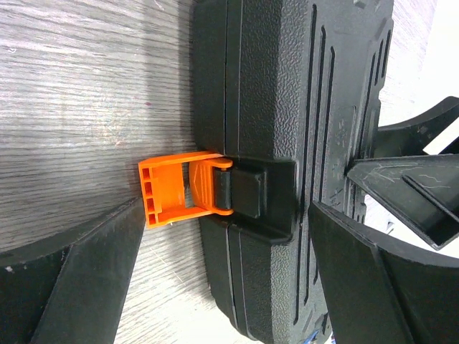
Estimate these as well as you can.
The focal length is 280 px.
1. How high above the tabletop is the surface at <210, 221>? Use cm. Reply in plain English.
Relative to the tabletop, the height of the surface at <210, 221> is 1.7 cm.
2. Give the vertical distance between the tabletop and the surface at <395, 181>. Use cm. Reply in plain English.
The surface at <395, 181> is 9.1 cm above the tabletop.
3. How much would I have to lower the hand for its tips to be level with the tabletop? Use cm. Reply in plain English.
The fingertips are 3.5 cm off the tabletop.
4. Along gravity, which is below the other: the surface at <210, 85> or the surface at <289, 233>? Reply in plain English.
Of the surface at <210, 85> and the surface at <289, 233>, the surface at <210, 85> is lower.
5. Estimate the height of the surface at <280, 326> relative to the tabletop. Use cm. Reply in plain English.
The surface at <280, 326> is 6.2 cm above the tabletop.
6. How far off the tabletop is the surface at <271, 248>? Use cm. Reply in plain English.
The surface at <271, 248> is 5.9 cm above the tabletop.
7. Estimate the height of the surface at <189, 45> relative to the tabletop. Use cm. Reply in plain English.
The surface at <189, 45> is 0.0 cm above the tabletop.
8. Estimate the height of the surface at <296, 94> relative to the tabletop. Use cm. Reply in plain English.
The surface at <296, 94> is 6.5 cm above the tabletop.
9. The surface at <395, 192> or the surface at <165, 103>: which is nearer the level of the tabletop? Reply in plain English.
Of the surface at <395, 192> and the surface at <165, 103>, the surface at <165, 103> is lower.
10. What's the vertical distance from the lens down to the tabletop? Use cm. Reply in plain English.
The camera is 13.1 cm above the tabletop.
